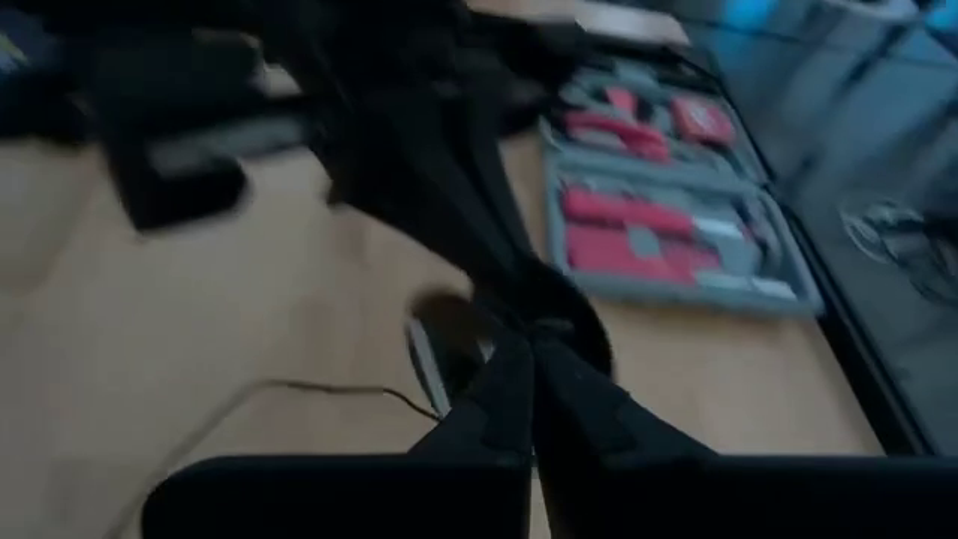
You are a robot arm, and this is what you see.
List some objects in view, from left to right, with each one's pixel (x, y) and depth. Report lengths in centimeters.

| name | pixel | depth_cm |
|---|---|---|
| red tool | [578, 202] | 35.9 |
| red tool | [592, 249] | 33.7 |
| red tool | [620, 98] | 46.5 |
| red tool | [644, 141] | 42.7 |
| gray tool case | [656, 184] | 39.6 |
| red tool | [699, 120] | 45.2 |

